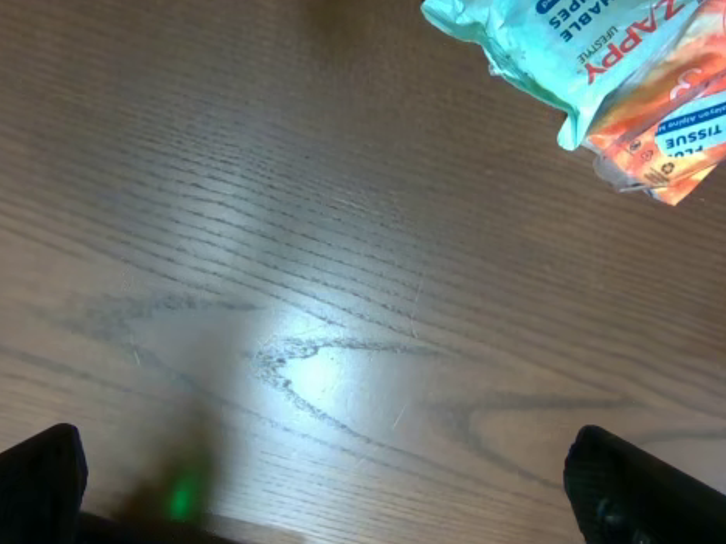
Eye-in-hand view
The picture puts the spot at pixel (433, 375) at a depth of 28.4 cm.
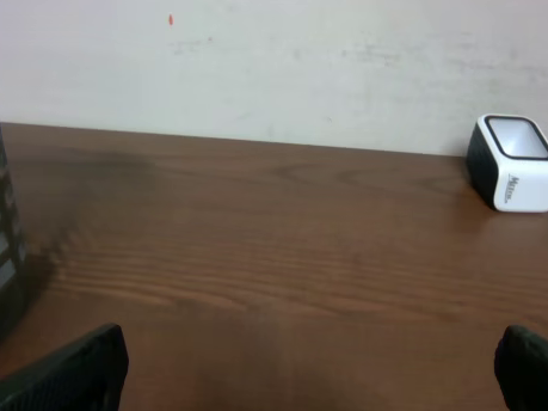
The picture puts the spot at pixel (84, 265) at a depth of 37.0 cm.
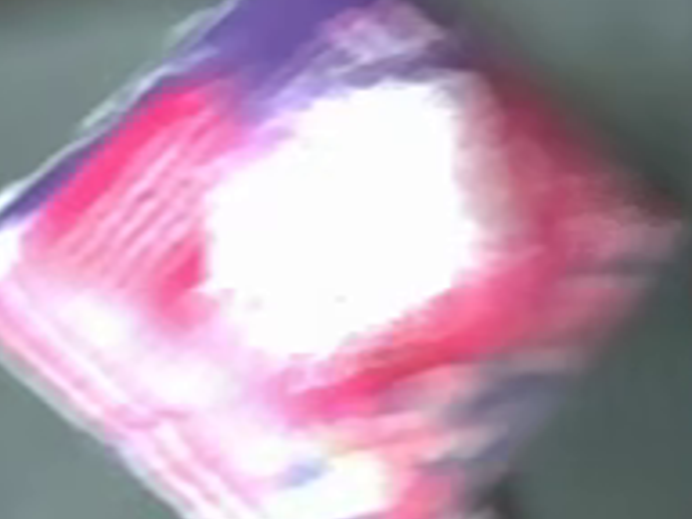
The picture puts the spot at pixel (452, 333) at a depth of 25.7 cm.
